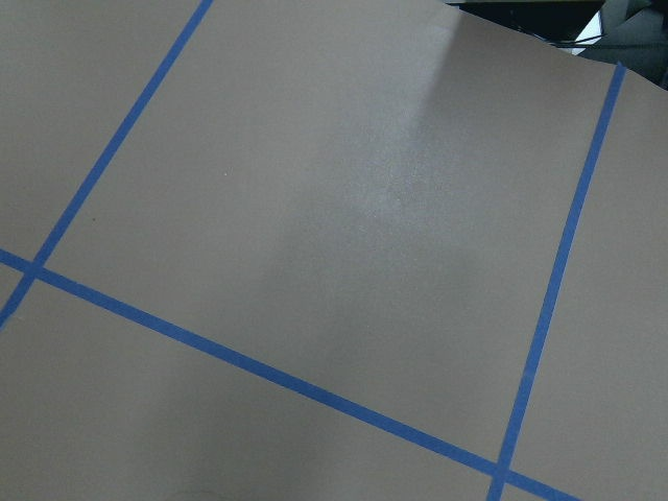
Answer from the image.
From the camera, the spot at 628,248 is more distant than the spot at 54,411 by seven centimetres.
From the camera, the spot at 85,36 is more distant than the spot at 109,309 by seven centimetres.
From the camera, the spot at 629,74 is more distant than the spot at 21,354 by eleven centimetres.
Straight-line distance, the spot at 628,248 to the spot at 629,74: nineteen centimetres.
The scene depth at the spot at 470,171 is forty-five centimetres.
A straight line from the spot at 85,36 to the spot at 470,171 would be thirty-nine centimetres long.
The distance from the spot at 21,354 to the spot at 54,411 is five centimetres.
